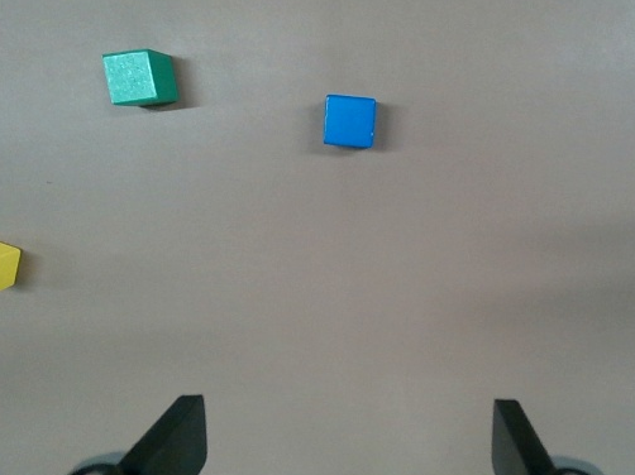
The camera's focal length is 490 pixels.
left or right of the gripper, the blue block at [348, 114]?
left

How far past the fingertips, in the pointing direction, is the blue block at [348, 114]? Report lengths in cm.
34

Which direction, up or down in its own view, must the hand go to point right at the blue block at [348, 114]?
up

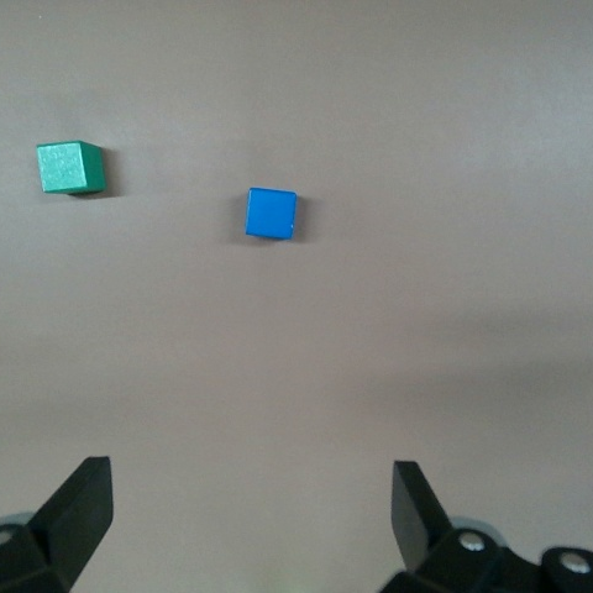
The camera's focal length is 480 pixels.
left or right of the gripper, the green block at [69, 166]?
left

How far past the fingertips, in the pointing direction, is the green block at [69, 166]? Report lengths in cm.
36

Which direction, up or down in its own view, must the hand go to point right at the green block at [69, 166]?
up

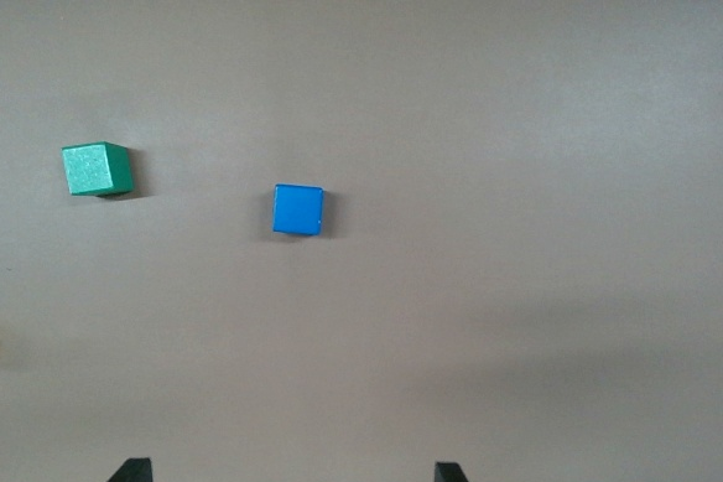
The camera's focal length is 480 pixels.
left or right of the gripper, the blue block at [297, 203]?
left

How far past the fingertips, in the pointing direction, is the blue block at [297, 203]? Report lengths in cm.
35

Which direction, up or down in its own view, must the hand go to point right at the blue block at [297, 203]?
up

